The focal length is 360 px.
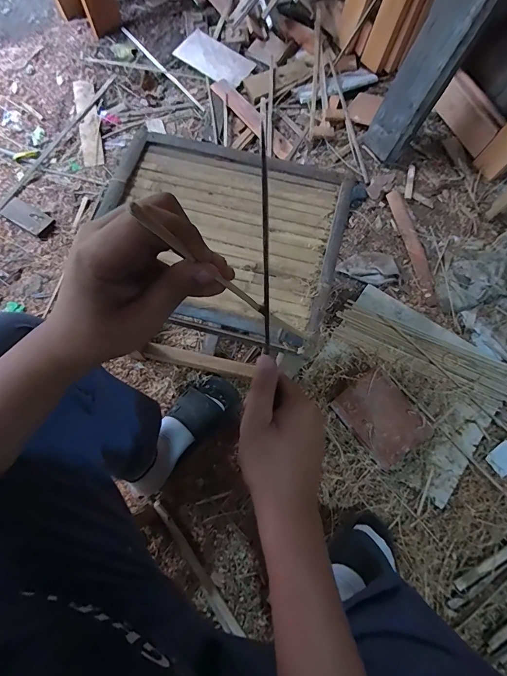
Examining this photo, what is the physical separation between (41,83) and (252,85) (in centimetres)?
70.7

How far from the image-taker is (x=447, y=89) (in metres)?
1.044

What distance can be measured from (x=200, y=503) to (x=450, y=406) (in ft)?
1.960

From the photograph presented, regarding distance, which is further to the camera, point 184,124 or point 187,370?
point 184,124

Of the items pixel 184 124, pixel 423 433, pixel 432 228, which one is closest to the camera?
pixel 423 433

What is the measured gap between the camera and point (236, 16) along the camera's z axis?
1197mm

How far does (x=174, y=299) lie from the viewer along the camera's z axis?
0.222 m

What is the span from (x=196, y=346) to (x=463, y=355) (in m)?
0.644

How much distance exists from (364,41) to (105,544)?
1.488m

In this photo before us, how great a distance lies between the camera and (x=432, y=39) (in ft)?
2.758

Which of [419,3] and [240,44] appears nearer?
[419,3]

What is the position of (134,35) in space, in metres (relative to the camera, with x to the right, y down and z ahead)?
(-0.425, -1.077, 1.277)

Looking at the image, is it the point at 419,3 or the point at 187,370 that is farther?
the point at 419,3

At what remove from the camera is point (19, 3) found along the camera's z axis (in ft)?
4.762

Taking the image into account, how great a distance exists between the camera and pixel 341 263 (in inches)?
38.05

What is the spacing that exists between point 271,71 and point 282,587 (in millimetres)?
1409

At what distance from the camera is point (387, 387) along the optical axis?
2.551 feet

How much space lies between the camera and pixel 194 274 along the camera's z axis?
0.212 metres

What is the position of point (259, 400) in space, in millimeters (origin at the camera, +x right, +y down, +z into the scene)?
(5, 53, 307)

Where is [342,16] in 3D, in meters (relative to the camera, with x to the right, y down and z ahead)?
(0.283, -1.021, 1.137)

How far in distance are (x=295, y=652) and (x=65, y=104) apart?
1.498m

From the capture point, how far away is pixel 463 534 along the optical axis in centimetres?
73.7

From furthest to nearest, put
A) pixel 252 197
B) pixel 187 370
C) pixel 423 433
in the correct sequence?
1. pixel 187 370
2. pixel 423 433
3. pixel 252 197
